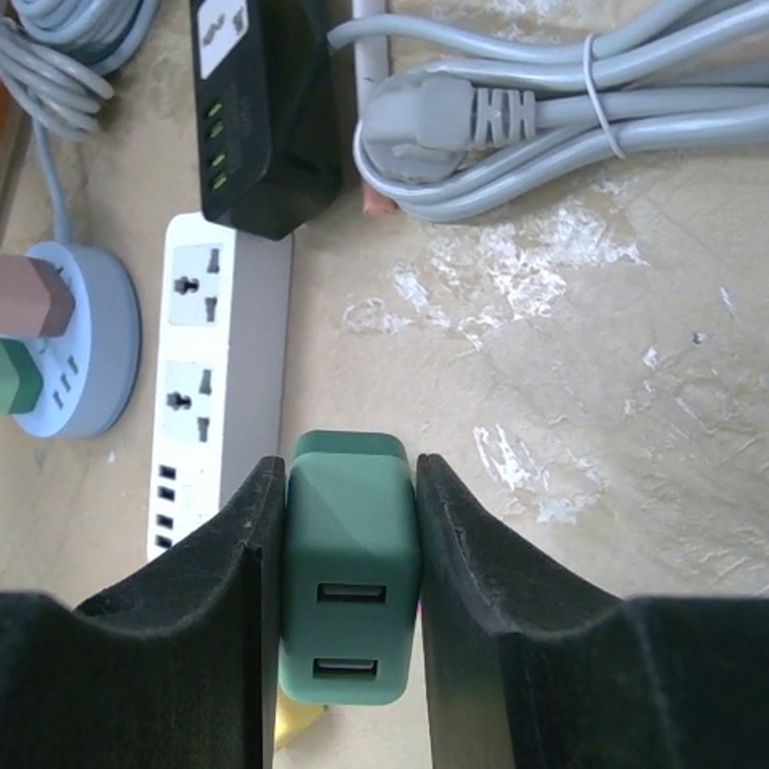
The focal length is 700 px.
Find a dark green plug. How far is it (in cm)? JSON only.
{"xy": [350, 559], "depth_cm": 11.8}
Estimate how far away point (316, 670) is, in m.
0.13
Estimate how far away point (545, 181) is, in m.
0.21
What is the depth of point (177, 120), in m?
0.35
